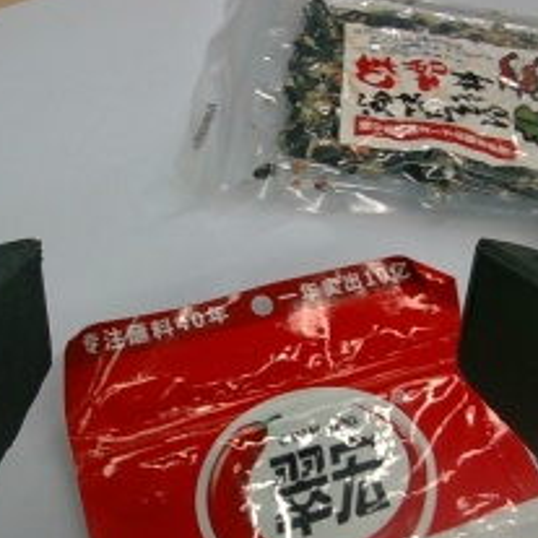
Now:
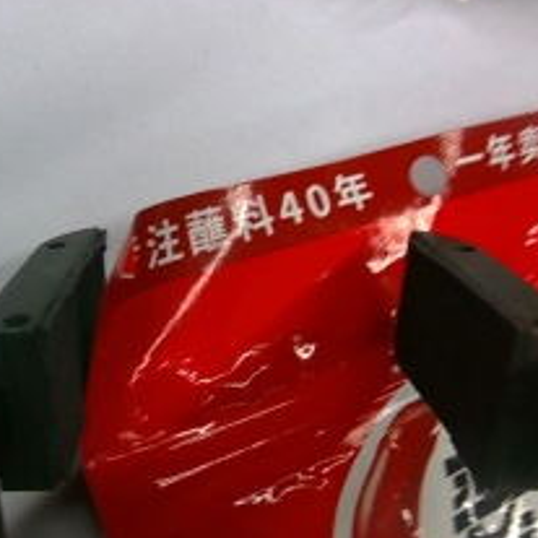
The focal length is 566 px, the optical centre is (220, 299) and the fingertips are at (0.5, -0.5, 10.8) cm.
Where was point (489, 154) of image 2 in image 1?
[302, 293]
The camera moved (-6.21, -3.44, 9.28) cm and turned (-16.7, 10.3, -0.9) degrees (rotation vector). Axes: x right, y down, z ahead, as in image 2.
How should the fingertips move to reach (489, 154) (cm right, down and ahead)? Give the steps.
Match in image 1: (302, 293)
Lens distortion: small
Corrected for the turn = (302, 293) rotated by (16.7, -10.3, 0.9) degrees = (202, 124)
Parallax in x = 202 - 489 = -287 px
Pixels from centre = 202 - 220 = -18 px
Depth = (focal length × move right - pixels from centre × move ahead) / parallax = (566 × (-6.21) - (-18) × 9.28) / (-287) = (-3514.86 - (-167.04)) / (-287) = -3347.82 / (-287) = 11.7 cm
Right of the camera = (x - centre x) × depth / focal length = (489 - 220) × 11.7 / 566 = 5.6 cm
Down from the camera = (y - centre y) × depth / focal length = (154 - 299) × 11.7 / 566 = -3.0 cm
Offset = (right, down, depth) - fingertips = (5.6, -3.0, 11.7) - (0.5, -0.5, 10.8) = (5.1, -2.5, 0.9) cm
Would the fingertips close on that exact spot? no
